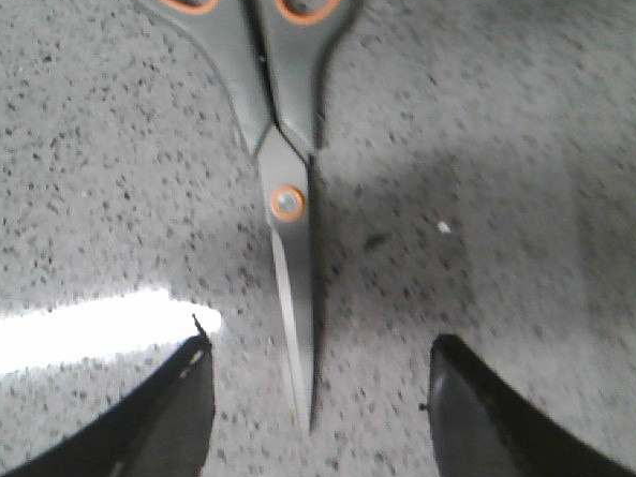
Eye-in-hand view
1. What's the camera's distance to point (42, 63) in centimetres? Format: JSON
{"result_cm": 17}
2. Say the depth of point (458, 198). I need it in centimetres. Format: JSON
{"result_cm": 17}
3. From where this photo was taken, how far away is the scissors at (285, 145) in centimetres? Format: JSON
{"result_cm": 17}
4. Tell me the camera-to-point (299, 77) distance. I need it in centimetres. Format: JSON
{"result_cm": 17}
